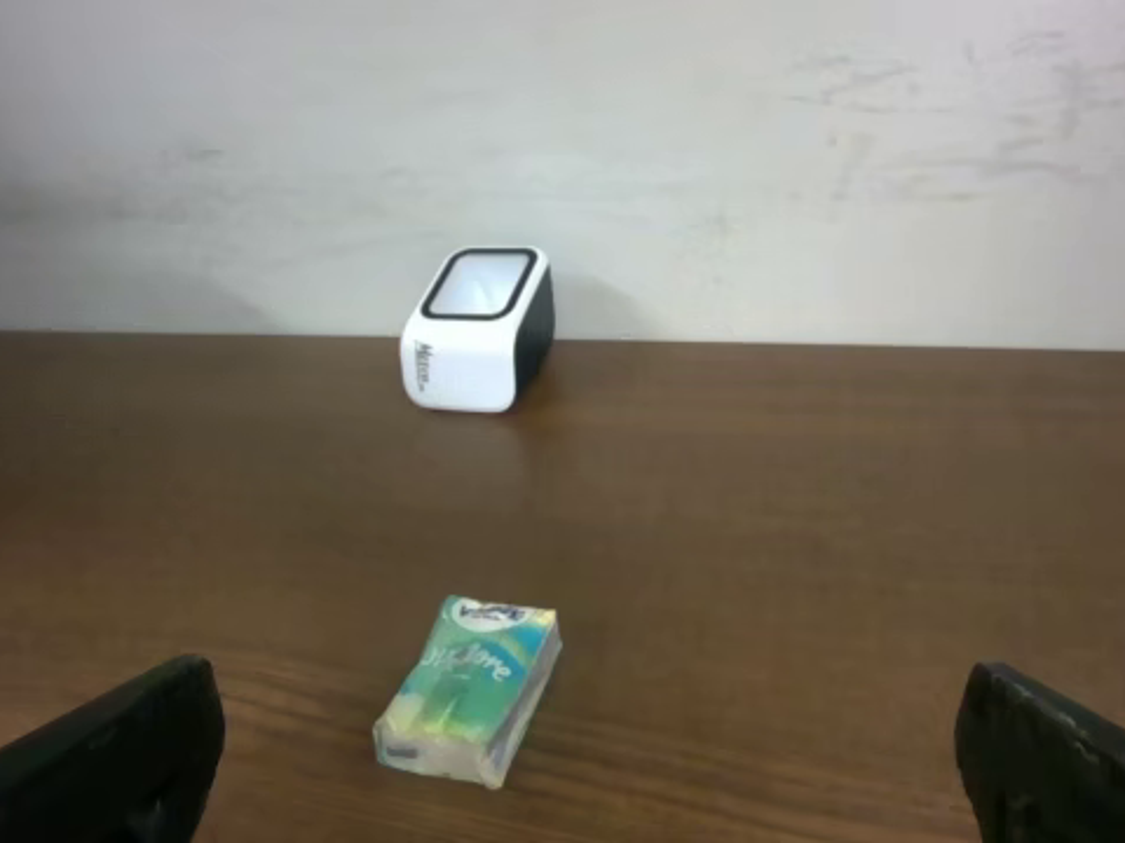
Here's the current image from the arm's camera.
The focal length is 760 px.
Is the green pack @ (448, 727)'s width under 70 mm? yes
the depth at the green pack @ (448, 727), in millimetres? ~276 mm
